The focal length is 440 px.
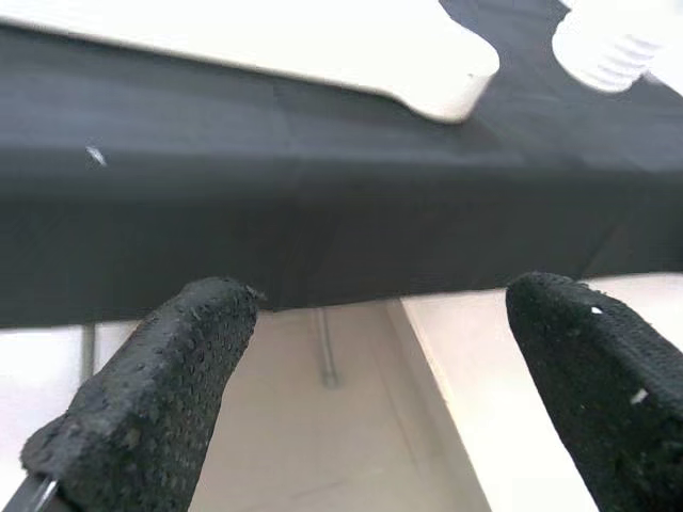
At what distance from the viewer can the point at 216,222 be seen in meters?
0.21

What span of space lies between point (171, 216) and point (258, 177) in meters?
0.04

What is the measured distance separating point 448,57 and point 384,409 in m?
0.75

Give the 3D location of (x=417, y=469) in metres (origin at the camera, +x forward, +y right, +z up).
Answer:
(0.823, 0.141, -0.397)

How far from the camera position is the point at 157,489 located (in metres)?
0.06

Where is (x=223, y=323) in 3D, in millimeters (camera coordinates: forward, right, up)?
(82, -23, -12)

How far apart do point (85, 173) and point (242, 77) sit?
10.0 cm

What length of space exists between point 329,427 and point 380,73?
28.29 inches

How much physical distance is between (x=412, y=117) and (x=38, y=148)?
0.19 metres

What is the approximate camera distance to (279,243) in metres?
0.23

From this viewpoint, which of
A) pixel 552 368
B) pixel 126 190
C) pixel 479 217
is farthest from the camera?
pixel 479 217

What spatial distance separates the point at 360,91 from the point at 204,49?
0.296 feet

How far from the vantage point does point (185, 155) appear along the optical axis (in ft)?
0.64

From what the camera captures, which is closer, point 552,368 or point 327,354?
point 552,368

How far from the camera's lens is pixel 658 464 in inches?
2.28

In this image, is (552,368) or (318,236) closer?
(552,368)

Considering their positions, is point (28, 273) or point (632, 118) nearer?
point (28, 273)

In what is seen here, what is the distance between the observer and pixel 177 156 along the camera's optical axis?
19.4cm

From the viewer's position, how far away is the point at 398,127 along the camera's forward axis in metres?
0.25

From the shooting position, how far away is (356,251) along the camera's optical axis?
0.25m

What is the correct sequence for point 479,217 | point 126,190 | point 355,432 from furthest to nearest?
point 355,432, point 479,217, point 126,190

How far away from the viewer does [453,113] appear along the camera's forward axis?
25.4cm

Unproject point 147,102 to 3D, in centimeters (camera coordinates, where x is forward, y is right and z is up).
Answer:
(20.6, -9.3, 7.5)
